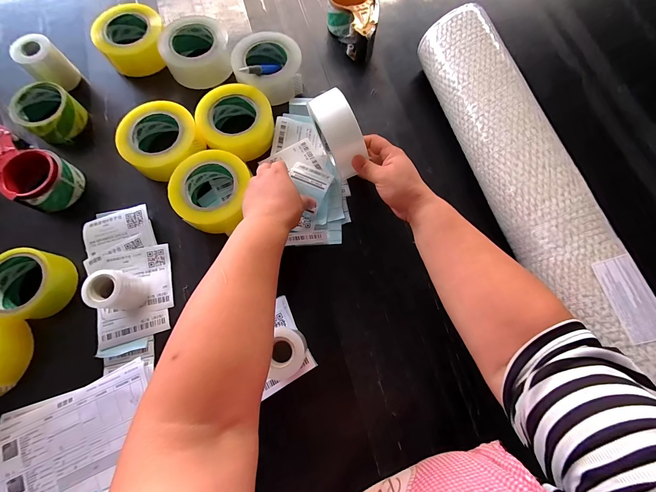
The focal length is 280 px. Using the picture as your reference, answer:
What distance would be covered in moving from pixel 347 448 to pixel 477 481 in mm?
180

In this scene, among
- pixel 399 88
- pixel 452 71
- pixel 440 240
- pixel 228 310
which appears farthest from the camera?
pixel 399 88

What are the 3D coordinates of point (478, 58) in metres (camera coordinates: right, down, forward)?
(0.233, -0.291, 0.434)

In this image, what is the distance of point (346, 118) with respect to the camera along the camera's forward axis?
1.195 feet

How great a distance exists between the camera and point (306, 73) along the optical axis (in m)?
0.545

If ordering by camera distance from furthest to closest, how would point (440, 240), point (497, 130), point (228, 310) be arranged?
point (497, 130) → point (440, 240) → point (228, 310)

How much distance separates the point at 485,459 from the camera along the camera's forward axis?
266 mm

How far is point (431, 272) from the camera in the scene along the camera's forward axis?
0.371m

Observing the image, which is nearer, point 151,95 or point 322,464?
point 322,464

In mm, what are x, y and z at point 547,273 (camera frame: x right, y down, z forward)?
(296, 37, 378)

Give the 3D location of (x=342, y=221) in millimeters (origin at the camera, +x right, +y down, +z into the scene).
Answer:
(24, -41, 461)

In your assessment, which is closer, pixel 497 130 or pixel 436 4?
pixel 497 130

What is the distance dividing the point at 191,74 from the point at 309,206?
346mm

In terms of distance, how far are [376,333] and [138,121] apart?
1.650 ft

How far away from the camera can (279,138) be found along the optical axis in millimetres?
495

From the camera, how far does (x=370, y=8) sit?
51.6cm

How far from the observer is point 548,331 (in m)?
0.281

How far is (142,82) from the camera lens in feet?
1.797

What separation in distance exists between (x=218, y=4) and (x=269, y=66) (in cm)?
25.4

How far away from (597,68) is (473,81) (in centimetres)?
33.9

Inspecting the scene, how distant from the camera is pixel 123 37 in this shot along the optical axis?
53.7cm

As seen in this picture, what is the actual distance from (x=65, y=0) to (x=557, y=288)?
1033mm

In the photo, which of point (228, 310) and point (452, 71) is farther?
point (452, 71)
